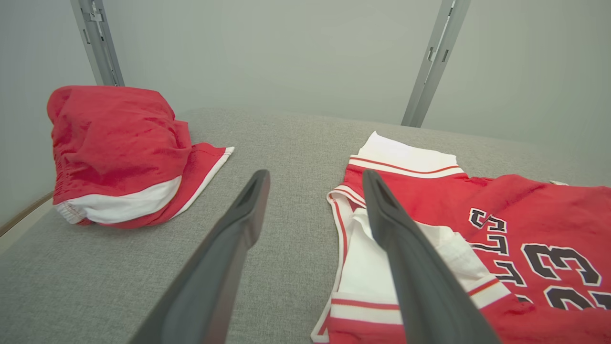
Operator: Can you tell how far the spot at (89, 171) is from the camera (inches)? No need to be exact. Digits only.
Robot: 8
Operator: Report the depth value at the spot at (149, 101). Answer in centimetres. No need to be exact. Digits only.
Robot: 28
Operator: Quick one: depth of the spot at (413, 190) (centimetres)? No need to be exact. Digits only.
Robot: 29
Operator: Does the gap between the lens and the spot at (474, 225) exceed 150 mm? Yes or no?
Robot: yes
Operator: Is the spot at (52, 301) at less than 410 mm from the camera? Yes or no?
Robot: yes
